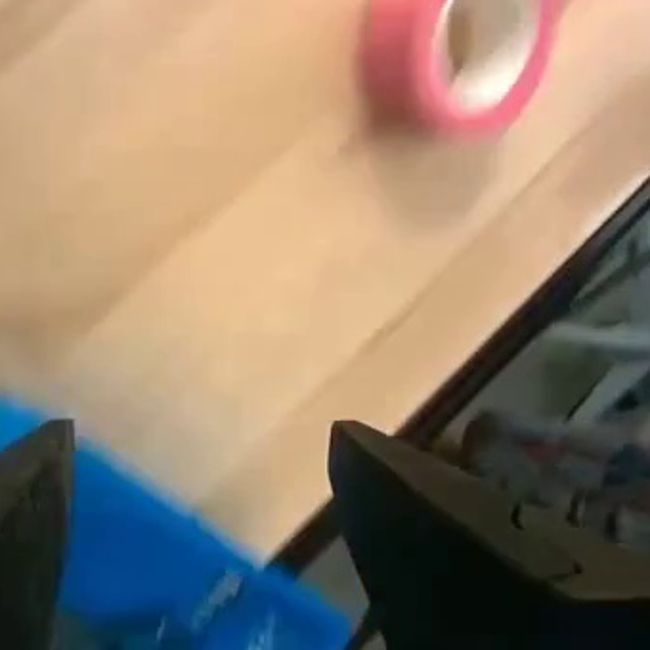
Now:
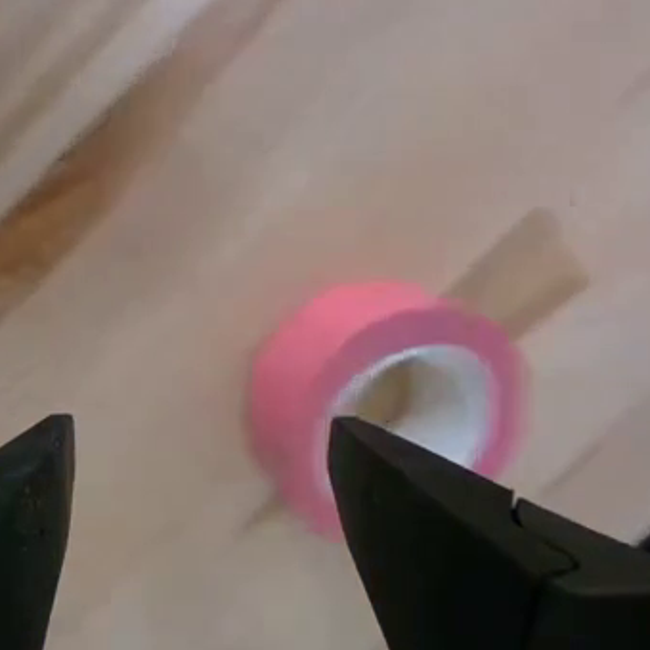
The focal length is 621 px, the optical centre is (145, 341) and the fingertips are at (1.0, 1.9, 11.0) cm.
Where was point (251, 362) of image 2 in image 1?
[364, 11]
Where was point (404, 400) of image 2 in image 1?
[471, 32]
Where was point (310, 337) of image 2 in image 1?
out of view
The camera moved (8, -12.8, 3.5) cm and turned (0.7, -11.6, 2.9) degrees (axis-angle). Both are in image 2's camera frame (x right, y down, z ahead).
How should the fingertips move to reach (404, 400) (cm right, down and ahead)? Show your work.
Match in image 1: (471, 32)
Lens distortion: small
With the camera's turn undone = (471, 32) rotated by (-0.7, 11.6, -2.9) degrees = (631, -23)
Parallax in y = -23 − 400 = -423 px
Pixels from centre = -23 − 341 = -364 px
Depth = (focal length × move down − pixels from centre × move ahead) / parallax = (621 × (-12.8) − (-364) × 3.5) / (-423) = (-7948.8 − (-1274)) / (-423) = -6674.8 / (-423) = 15.8 cm
Right of the camera = (x − centre x) × depth / focal length = (404 − 145) × 15.8 / 621 = 6.6 cm
Down from the camera = (y − centre y) × depth / focal length = (400 − 341) × 15.8 / 621 = 1.5 cm
Offset = (right, down, depth) − fingertips = (6.6, 1.5, 15.8) − (1.0, 1.9, 11.0) = (5.6, -0.4, 4.8) cm
Is that point where the fingertips would close? no
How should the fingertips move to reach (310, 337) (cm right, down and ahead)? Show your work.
Match in image 1: out of view, so can't triangulate
Estimated depth ≈ 14.6 cm
Right of the camera = (x − centre x) × depth / focal length = (310 − 145) × 14.6 / 621 = 3.9 cm
Down from the camera = (y − centre y) × depth / focal length = (337 − 341) × 14.6 / 621 = -0.1 cm
Offset = (right, down, depth) − fingertips = (3.9, -0.1, 14.6) − (1.0, 1.9, 11.0) = (2.9, -2.0, 3.6) cm
Is that point where the fingertips would close? no
